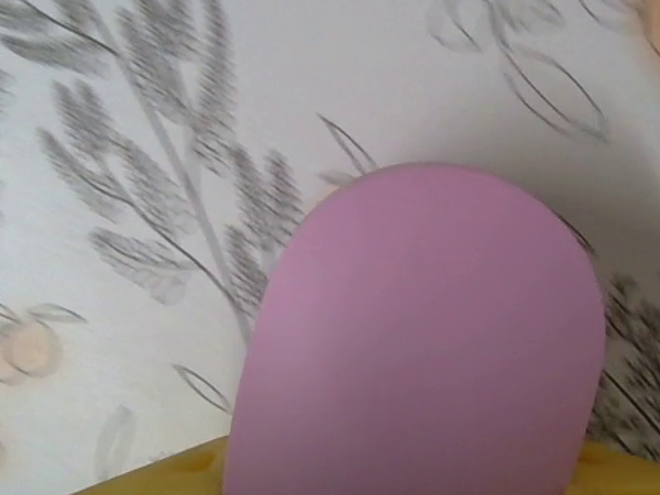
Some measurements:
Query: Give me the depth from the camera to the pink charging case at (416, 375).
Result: 6.8 centimetres
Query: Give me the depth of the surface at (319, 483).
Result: 7.1 centimetres
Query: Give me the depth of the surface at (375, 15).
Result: 9.3 centimetres
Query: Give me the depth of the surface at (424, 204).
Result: 7.0 centimetres
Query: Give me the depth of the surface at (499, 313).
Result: 6.7 centimetres
